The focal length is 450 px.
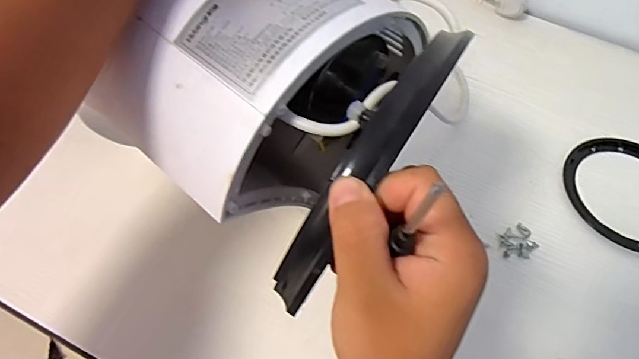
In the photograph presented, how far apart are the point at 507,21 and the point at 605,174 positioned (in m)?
0.26

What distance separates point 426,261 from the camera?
17.3 centimetres

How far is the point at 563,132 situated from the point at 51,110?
18.68 inches

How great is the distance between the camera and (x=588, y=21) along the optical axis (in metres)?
0.98

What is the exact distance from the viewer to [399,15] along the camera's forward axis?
0.27m

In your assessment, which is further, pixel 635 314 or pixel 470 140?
pixel 470 140

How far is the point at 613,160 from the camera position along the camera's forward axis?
456mm

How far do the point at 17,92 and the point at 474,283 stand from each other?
8.29 inches

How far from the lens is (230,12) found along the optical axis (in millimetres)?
245

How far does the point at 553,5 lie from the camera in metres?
0.98

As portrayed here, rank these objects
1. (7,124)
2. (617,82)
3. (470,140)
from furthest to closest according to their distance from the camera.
(617,82)
(470,140)
(7,124)

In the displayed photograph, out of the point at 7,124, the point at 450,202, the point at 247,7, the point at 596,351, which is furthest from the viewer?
the point at 596,351

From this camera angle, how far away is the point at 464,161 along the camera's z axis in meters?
0.46

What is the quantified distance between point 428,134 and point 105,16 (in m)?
0.33

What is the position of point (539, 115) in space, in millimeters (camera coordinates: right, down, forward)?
(255, -75, 514)

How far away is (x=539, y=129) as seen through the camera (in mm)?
488

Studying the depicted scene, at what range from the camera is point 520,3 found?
0.57m

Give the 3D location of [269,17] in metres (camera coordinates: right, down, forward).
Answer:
(-0.025, -0.083, 0.238)

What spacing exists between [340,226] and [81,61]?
15.7 cm

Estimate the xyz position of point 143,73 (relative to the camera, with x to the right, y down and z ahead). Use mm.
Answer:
(-99, -59, 263)

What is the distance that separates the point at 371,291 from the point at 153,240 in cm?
25.7

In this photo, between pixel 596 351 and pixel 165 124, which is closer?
pixel 165 124
